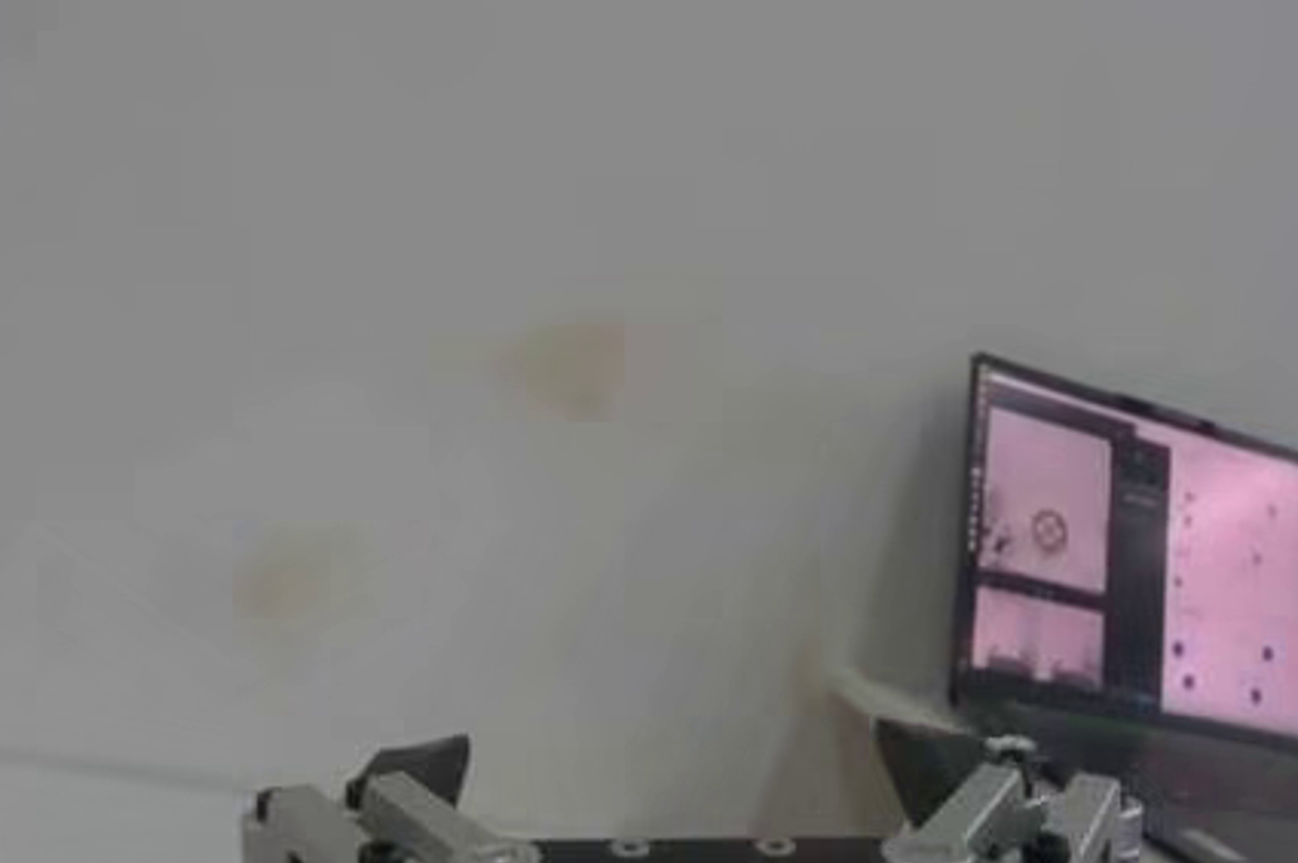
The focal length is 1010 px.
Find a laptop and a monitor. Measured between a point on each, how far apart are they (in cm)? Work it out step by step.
Laptop: pixel (1146, 625), depth ~ 73.6 cm
Monitor: pixel (1152, 537), depth ~ 75.4 cm
Offset in the image plane ~ 6.6 cm
Depth offset = 75.4 - 73.6 = 1.8 cm
Total distance = sqrt(offset in the image plane**2 + depth offset**2) = sqrt(6.6**2 + 1.8**2) = 6.8 cm
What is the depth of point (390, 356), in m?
0.649
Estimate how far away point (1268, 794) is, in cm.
60.6
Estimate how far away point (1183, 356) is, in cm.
81.3
